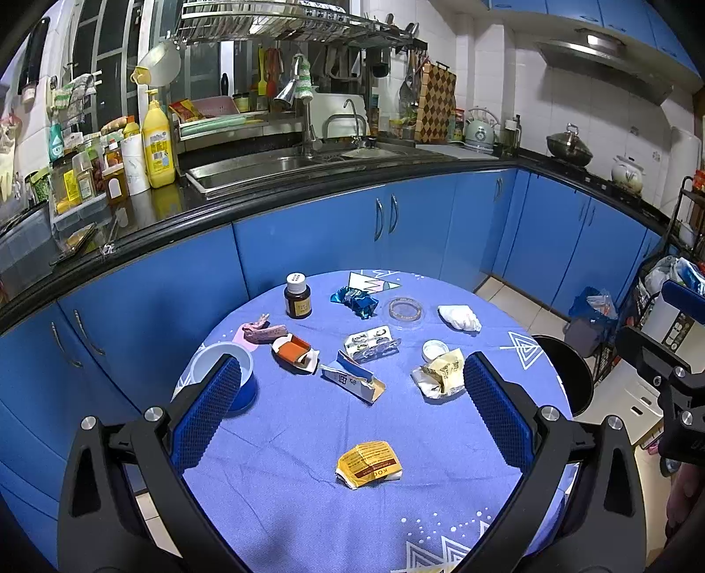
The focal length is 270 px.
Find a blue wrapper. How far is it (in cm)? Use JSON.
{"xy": [356, 299], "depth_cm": 44.7}
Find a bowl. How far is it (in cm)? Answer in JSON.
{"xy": [204, 361], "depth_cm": 31.2}
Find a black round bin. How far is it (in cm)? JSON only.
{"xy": [576, 377], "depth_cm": 42.8}
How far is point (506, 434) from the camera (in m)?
0.069
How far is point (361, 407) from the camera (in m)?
0.317
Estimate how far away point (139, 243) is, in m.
0.332
